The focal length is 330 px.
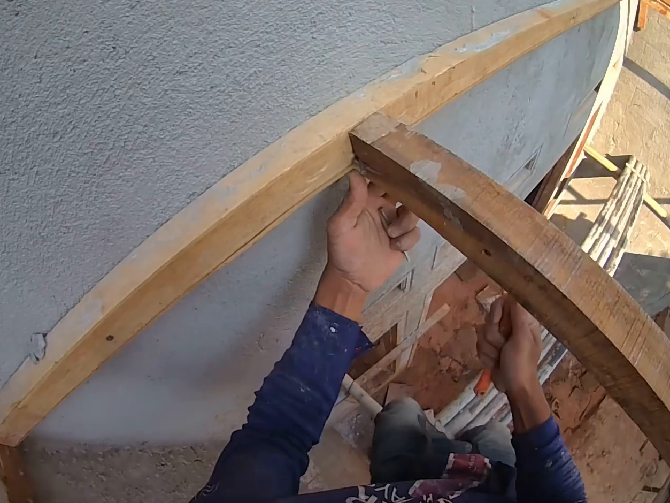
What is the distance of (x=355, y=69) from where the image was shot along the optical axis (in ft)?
0.92

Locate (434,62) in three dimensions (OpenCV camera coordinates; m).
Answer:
(0.111, -0.205, 0.305)

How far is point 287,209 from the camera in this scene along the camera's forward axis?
0.30m

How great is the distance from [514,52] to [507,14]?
71mm

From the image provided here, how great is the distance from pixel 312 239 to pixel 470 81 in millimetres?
294

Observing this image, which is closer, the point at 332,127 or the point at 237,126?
the point at 237,126

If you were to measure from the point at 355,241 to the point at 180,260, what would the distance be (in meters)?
0.18

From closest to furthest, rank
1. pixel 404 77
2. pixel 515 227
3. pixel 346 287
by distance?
pixel 515 227 < pixel 404 77 < pixel 346 287

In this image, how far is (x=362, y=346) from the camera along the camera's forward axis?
0.42 meters

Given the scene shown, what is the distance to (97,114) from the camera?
0.16 meters

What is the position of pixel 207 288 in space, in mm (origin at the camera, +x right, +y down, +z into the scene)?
(-150, 44, 368)

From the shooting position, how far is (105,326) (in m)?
0.24

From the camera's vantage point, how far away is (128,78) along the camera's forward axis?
16.1 centimetres

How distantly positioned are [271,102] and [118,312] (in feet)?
0.74

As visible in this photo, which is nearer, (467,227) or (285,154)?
(467,227)

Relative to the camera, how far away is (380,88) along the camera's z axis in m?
0.29

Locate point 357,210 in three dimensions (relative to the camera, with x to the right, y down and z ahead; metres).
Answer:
(0.023, -0.043, 0.340)

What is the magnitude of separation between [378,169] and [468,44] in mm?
219

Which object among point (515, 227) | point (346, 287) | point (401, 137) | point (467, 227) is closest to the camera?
point (515, 227)

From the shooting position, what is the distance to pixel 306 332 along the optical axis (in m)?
0.38

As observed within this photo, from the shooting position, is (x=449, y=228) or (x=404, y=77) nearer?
(x=449, y=228)

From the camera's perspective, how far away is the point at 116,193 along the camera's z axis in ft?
0.70

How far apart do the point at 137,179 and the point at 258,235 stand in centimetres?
12.2
